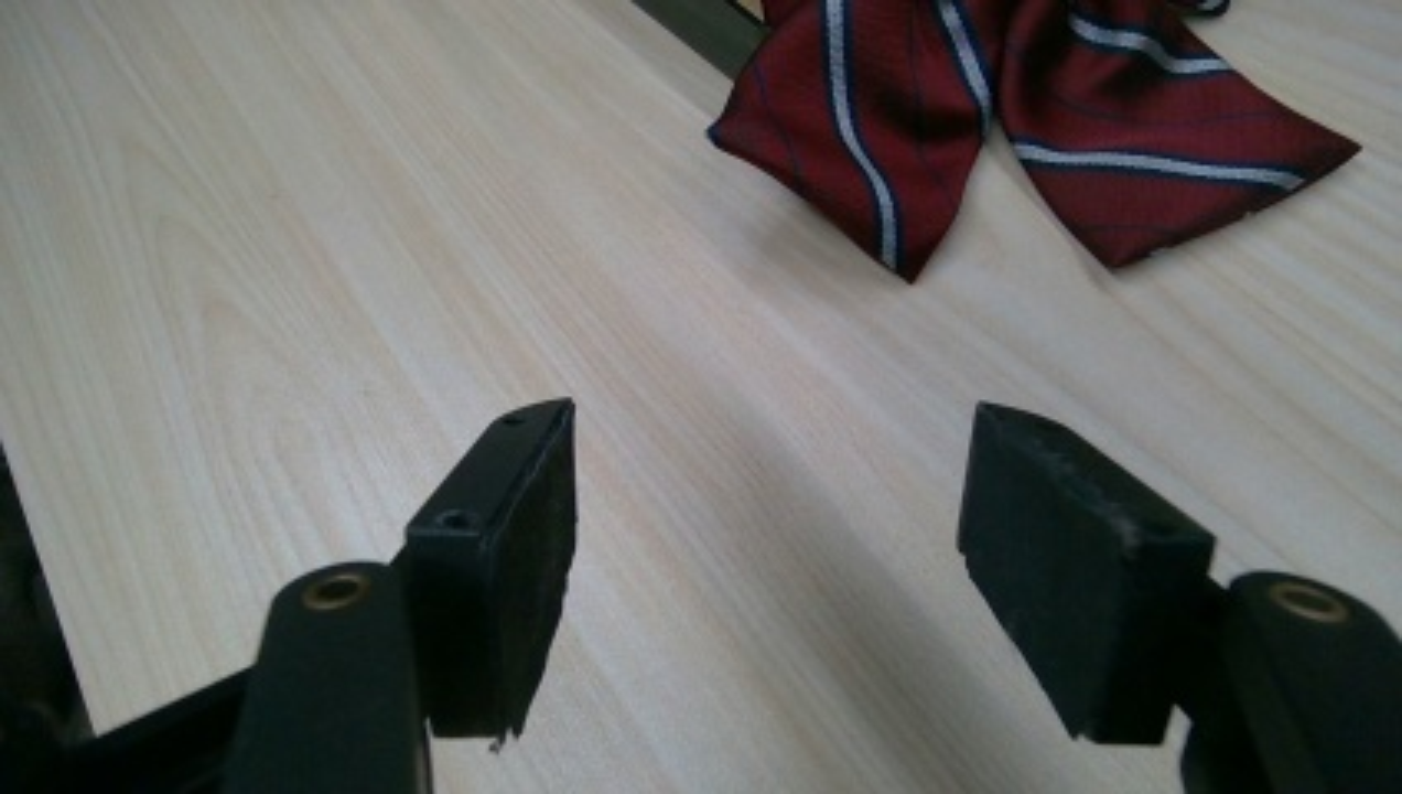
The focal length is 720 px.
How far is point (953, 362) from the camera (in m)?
0.167
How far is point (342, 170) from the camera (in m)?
0.220
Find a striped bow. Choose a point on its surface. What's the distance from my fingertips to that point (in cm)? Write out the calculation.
Where the fingertips would meet: at (756, 452), depth ≈ 11.2 cm
Striped bow: at (1162, 147), depth ≈ 17.2 cm
Forward = object depth − fingertip depth = 17.2 − 11.2 = 6.0 cm
Right of the fingertips ≈ 10.3 cm
Down from the fingertips ≈ -6.9 cm
Total distance = √(forward² + right² + down²) = √(6.0² + 10.3² + (-6.9)²) = 13.8 cm
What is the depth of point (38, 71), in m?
0.264
